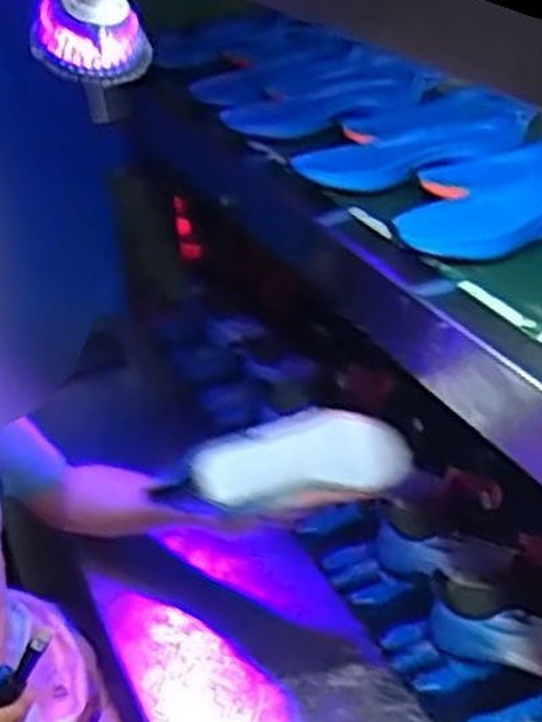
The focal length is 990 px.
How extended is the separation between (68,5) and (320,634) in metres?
0.647

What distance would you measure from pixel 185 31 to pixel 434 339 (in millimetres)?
908

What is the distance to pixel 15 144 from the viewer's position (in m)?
1.602

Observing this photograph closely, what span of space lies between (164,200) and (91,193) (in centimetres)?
12.7

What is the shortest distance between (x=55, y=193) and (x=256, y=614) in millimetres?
897

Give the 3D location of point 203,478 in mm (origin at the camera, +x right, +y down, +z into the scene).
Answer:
(-60, 103, 864)

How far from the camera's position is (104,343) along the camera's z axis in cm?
159.2

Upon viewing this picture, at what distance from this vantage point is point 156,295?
70.79 inches

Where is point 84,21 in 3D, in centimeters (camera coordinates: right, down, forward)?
(-14.2, -25.6, 77.6)

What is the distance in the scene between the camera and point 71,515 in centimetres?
117.2

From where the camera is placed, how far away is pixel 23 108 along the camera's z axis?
5.223 ft

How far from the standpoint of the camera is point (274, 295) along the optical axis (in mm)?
1571

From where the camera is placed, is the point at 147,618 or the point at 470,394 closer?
the point at 470,394

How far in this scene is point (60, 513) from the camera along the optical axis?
1.161m

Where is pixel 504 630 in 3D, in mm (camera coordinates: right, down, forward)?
(236, 274, 995)

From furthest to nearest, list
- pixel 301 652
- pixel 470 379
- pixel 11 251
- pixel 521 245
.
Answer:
pixel 11 251, pixel 301 652, pixel 521 245, pixel 470 379

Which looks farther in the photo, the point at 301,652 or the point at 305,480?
the point at 301,652

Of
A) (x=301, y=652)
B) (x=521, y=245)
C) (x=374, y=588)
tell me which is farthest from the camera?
(x=374, y=588)

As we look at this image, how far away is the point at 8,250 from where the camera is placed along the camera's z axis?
1.638 metres

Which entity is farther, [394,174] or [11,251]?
[11,251]

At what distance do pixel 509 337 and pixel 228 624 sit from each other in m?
0.457

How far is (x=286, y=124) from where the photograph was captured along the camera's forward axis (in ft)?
4.254

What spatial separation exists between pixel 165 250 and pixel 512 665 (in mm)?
1030
